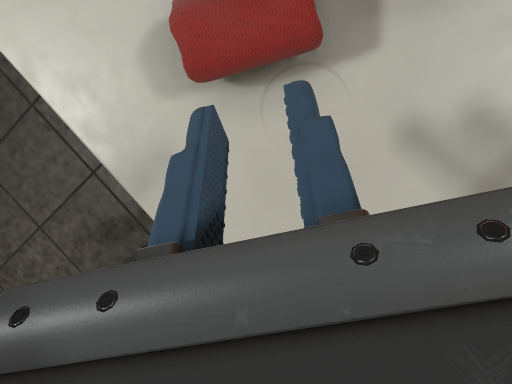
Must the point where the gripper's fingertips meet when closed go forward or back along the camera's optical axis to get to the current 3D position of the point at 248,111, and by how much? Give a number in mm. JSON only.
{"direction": "forward", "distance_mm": 117}

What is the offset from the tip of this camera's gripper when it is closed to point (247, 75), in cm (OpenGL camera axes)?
(-0.6, 5.3, -11.3)

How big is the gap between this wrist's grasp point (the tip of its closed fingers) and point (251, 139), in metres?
0.121

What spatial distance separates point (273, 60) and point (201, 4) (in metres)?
0.053

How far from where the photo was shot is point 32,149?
4.161ft

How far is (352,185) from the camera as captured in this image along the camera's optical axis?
93mm

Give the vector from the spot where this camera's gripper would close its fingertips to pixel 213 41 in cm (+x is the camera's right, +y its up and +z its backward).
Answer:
(-2.4, 5.6, -6.1)

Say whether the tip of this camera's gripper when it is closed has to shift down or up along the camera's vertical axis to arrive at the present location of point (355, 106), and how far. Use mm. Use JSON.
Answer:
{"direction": "up", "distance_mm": 29}

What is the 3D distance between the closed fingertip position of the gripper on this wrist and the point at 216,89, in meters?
0.129

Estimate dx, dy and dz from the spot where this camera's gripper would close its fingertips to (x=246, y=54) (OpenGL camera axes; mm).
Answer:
(-5, 50, -64)

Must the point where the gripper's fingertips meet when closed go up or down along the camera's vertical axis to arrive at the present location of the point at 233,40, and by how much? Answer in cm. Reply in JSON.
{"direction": "up", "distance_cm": 5.6}

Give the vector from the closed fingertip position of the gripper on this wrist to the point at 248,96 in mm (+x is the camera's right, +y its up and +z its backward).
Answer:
(-5, 38, -115)

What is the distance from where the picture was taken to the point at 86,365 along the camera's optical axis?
0.207 ft

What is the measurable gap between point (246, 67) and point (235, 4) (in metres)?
0.036

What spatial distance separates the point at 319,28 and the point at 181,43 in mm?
81

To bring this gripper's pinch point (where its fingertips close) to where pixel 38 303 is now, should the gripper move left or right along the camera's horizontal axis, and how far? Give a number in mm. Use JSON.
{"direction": "left", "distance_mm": 46}

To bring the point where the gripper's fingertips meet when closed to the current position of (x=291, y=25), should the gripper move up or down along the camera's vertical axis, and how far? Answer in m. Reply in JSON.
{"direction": "up", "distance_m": 0.063}

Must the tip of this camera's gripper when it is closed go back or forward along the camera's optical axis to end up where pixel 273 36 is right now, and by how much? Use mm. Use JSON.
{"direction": "forward", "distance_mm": 58}

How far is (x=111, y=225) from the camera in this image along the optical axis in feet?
4.193

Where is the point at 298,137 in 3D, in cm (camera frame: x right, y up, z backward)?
(1.3, 1.7, -11.4)
